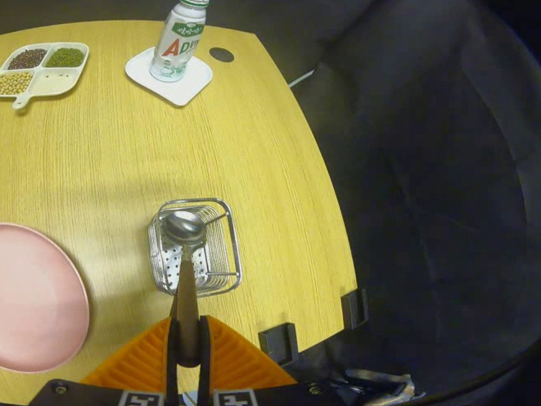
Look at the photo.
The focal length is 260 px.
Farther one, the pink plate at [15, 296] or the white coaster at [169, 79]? white coaster
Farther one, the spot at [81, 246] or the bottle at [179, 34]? bottle at [179, 34]
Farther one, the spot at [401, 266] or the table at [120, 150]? spot at [401, 266]
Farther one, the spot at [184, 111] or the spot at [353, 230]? spot at [353, 230]
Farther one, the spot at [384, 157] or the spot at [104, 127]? spot at [384, 157]
